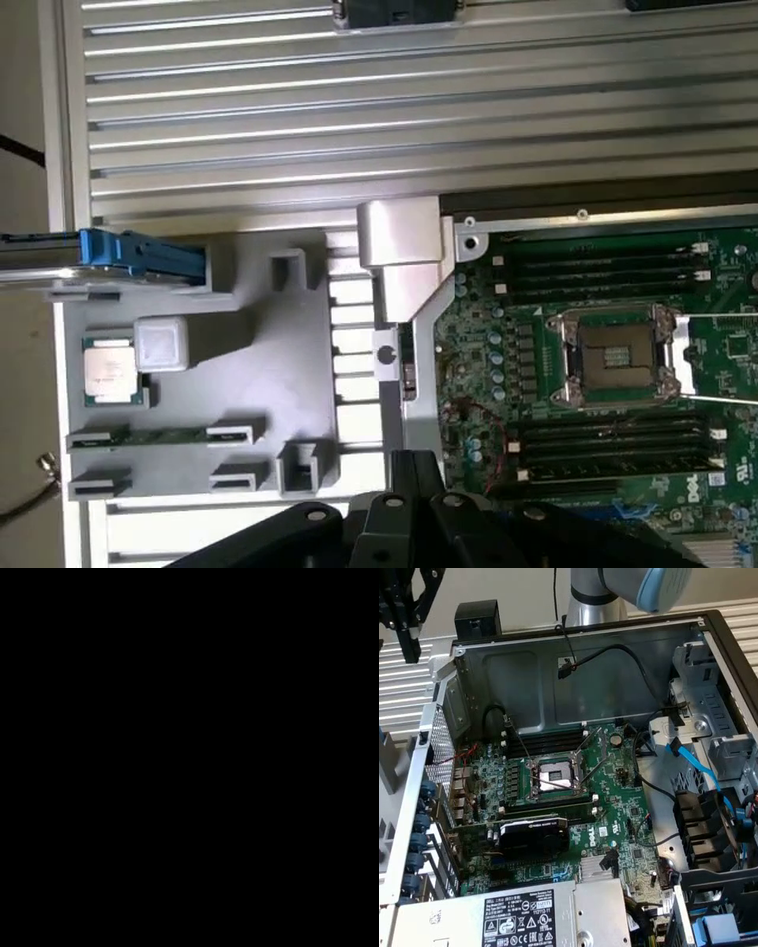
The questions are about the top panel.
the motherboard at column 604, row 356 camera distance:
35.1 cm.
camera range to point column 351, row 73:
38.2 cm.
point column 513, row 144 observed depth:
37.7 cm.
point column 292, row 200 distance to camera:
38.2 cm.
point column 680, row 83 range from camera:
37.4 cm.
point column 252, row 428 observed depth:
35.2 cm.
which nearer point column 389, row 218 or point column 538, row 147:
Point column 389, row 218.
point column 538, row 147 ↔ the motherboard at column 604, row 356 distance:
17.3 cm.
